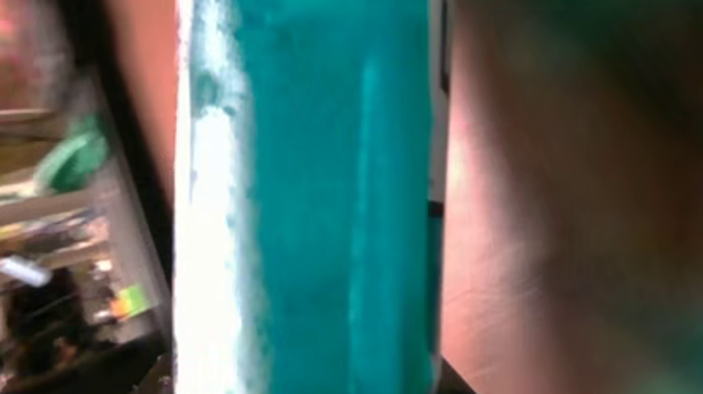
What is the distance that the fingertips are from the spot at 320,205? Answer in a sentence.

The separation between the fingertips and the spot at 320,205 measures 0.049 metres.

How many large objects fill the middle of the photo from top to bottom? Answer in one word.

One

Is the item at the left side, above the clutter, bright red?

No, it's green.

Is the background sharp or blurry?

Very blurry

